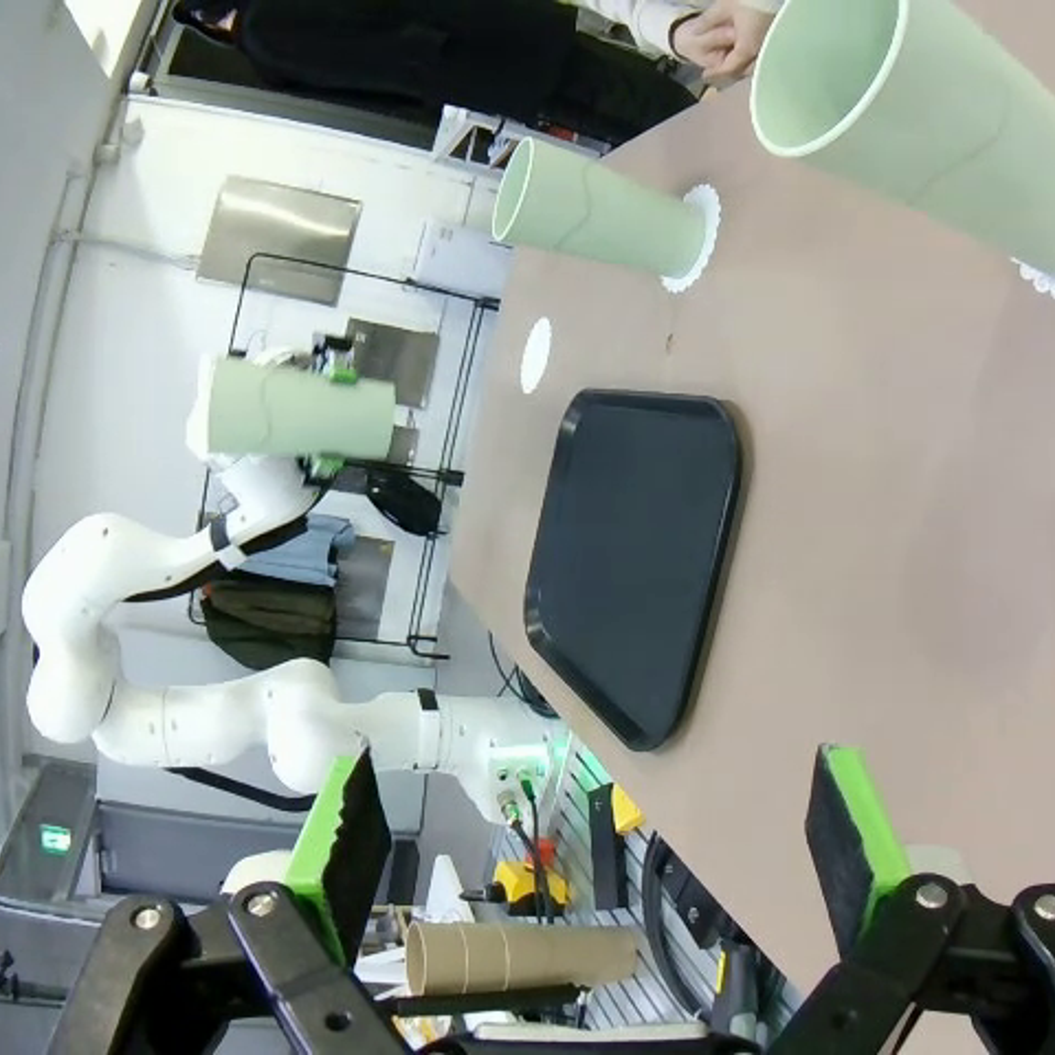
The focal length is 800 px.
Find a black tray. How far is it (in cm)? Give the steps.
Location: (647, 467)
Edges: (596, 714), (662, 393)
Size in the image = √((662 − 596)² + (714 − 393)²) = 328 px
True size ≈ 26.6 cm
Distance = focal length × true size / size in the image = 800 × 26.6 / 328 = 64.9 cm
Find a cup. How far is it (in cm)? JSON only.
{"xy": [895, 97], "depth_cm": 20.0}
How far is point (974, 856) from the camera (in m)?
0.30
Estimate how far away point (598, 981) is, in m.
0.79
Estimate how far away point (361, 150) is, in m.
3.92
